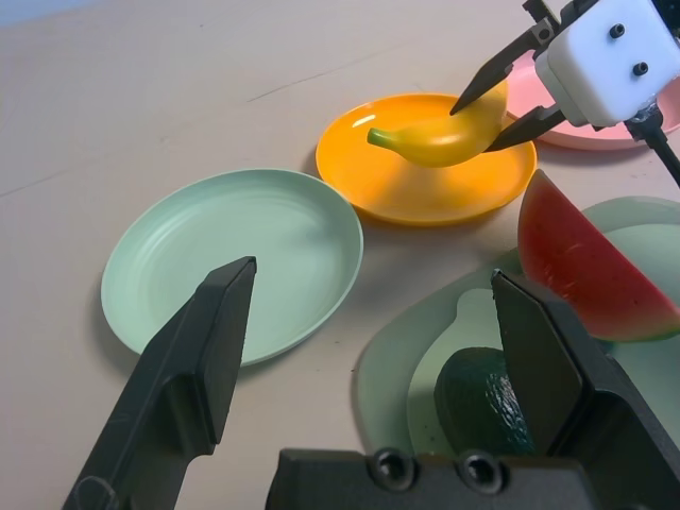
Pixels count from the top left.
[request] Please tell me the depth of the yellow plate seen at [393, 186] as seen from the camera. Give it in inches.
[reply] I'd estimate 15.2 in.
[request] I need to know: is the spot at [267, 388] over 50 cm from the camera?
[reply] Nope.
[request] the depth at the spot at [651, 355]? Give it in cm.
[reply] About 26.0 cm.
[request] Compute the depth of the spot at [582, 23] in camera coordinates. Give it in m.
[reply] 0.177 m.
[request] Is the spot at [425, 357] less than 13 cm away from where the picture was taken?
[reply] Nope.
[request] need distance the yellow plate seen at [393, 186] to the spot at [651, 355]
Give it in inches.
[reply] Around 9.0 in.
